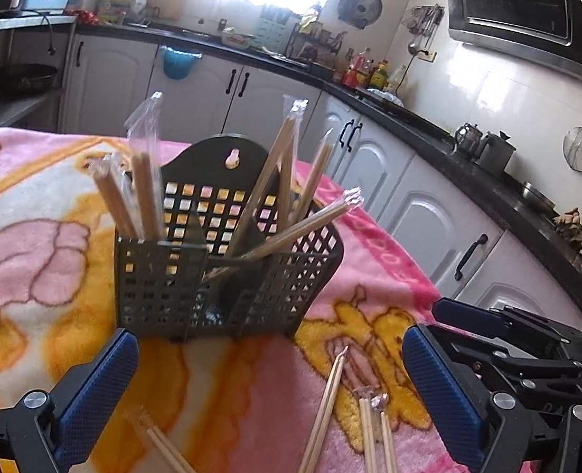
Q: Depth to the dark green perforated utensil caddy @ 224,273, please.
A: 0.233 m
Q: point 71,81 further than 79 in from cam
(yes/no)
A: No
